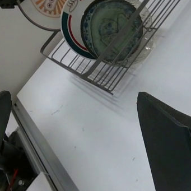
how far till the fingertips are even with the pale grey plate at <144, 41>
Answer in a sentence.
Along where the gripper points, the separation between its tips and the pale grey plate at <144, 41> is 0.282 meters.
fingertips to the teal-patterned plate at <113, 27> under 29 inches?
Yes
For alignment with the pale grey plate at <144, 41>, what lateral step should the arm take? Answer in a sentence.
Compared with the fingertips, the pale grey plate at <144, 41> sits off to the side by 0.144 meters to the right.
